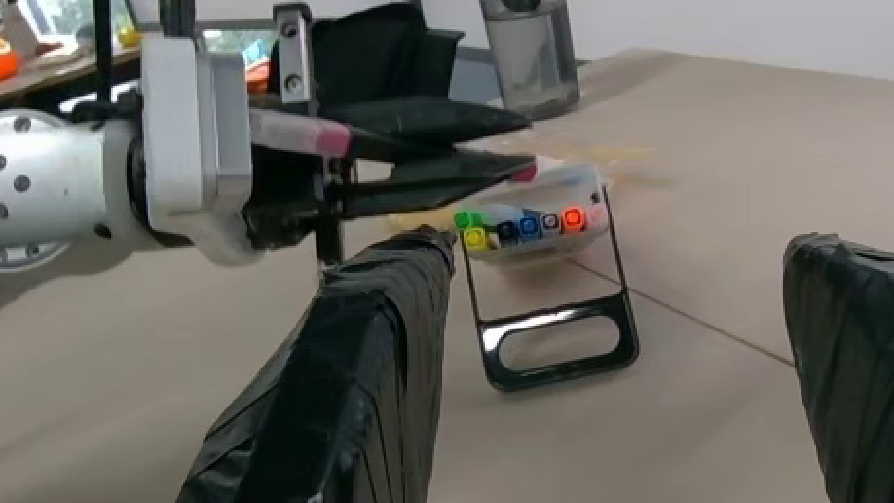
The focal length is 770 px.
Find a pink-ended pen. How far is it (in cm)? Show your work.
Position in the image: (279, 131)
Endpoints: (251, 127), (350, 142)
Span in the image = sqrt((350 - 251)^2 + (142 - 127)^2) = 100 px
Real span ≈ 3.6 cm
Distance = focal length * real span / span in the image = 770 * 3.6 / 100 = 27.7 cm
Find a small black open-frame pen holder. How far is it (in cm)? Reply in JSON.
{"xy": [612, 307], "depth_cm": 37.6}
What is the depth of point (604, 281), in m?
0.43
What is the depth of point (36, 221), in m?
0.27
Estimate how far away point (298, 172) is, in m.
0.29
